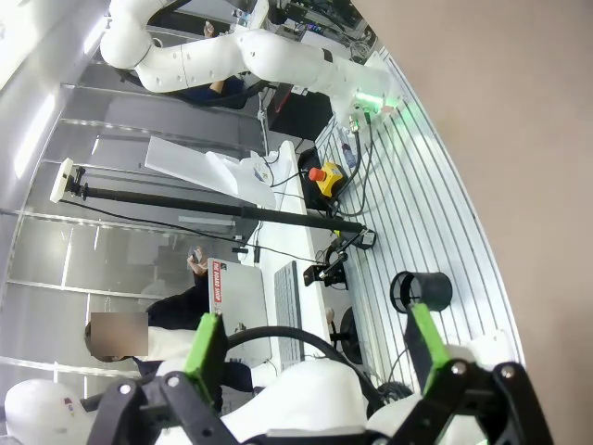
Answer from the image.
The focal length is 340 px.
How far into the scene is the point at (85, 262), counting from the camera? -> The point at (85, 262) sits about 228.2 centimeters away.
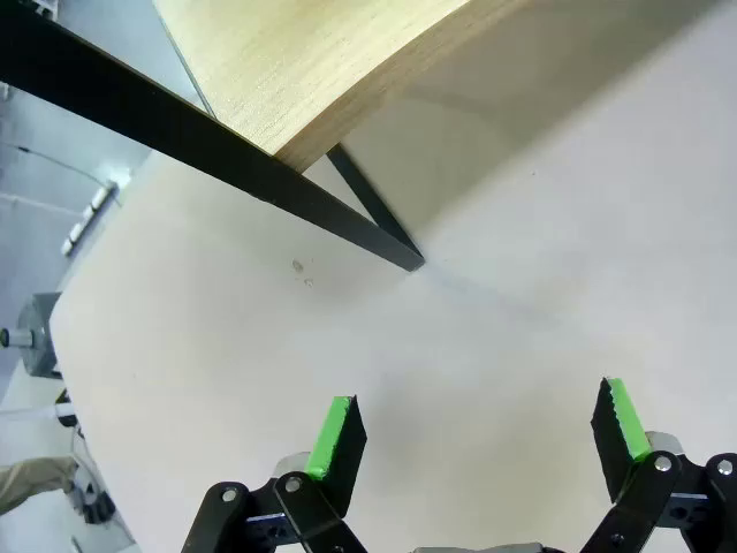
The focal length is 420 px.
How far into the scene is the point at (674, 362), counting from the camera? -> The point at (674, 362) sits about 18.6 centimeters away.
